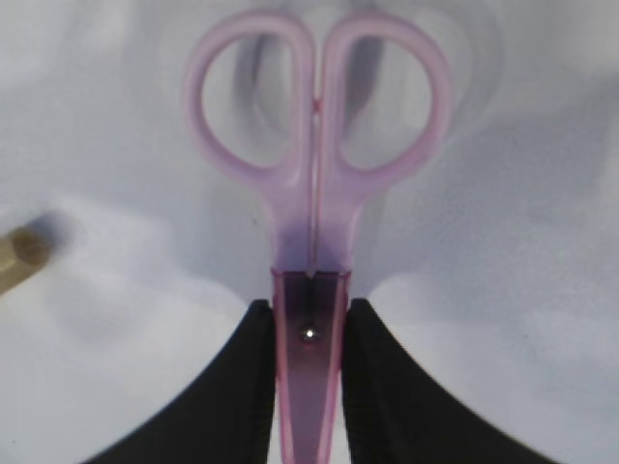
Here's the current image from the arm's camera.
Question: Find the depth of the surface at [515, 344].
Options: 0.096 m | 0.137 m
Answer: 0.137 m

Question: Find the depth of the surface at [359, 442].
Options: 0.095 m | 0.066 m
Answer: 0.095 m

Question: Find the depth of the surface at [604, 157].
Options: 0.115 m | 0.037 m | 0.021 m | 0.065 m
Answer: 0.115 m

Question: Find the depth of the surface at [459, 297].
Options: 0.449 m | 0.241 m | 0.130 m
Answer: 0.130 m

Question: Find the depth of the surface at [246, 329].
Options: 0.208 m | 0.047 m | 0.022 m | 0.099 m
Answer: 0.099 m

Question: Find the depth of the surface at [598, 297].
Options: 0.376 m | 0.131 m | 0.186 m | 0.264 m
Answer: 0.131 m

